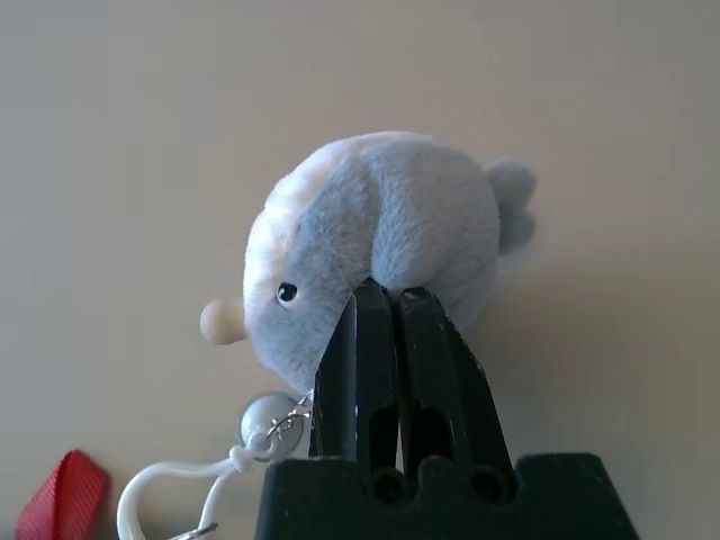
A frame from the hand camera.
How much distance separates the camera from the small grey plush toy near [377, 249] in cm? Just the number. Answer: 11.5
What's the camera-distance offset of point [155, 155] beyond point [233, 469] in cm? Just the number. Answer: 6.9
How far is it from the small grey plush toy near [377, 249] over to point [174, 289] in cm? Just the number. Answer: 10.5
